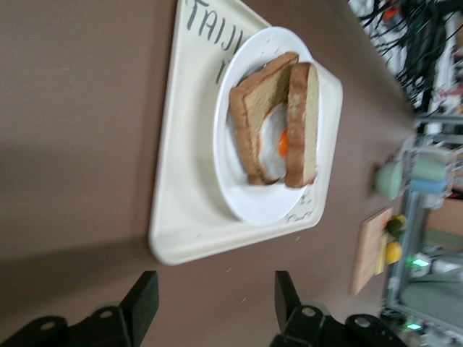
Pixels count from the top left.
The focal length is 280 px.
(1) What's the span of the top slice along its longest direction? Roughly is fine.
Solution: 134 mm
(2) What's the camera depth reading for the top slice? Roughly is fine.
Solution: 293 mm
(3) Give the 3D distance separating the fried egg seen at (272, 144) and the plate seen at (246, 199). Roughly is fine.
Solution: 76 mm
